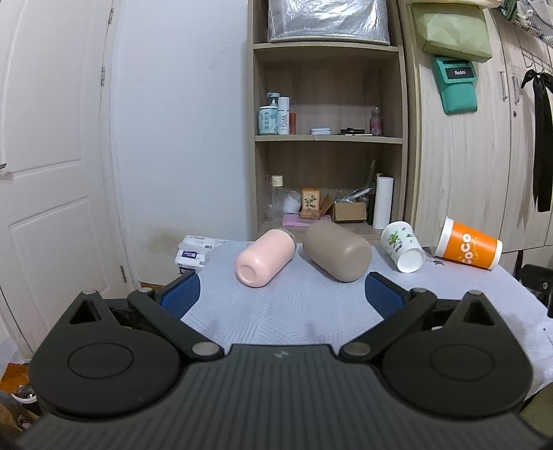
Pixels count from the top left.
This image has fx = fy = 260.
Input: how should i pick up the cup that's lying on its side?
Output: grip it lightly around the middle so you don't crush it, and keep it level in case there's something inside.
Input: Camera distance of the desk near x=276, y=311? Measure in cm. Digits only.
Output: 32.4
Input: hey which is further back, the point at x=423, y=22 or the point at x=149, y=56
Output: point at x=149, y=56
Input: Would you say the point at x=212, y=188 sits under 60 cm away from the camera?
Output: No
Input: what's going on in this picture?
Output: a gripper with black and blue fingers faces a pale table with a few roundish objects and cups on it, with shelves, cabinets and a white door behind.
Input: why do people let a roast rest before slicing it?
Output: resting helps the meat hold on to its juices when you cut it.
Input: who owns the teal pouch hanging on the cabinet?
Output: i can't tell who owns it from a photo.
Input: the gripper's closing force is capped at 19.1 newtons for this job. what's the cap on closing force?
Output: 19.1 newtons
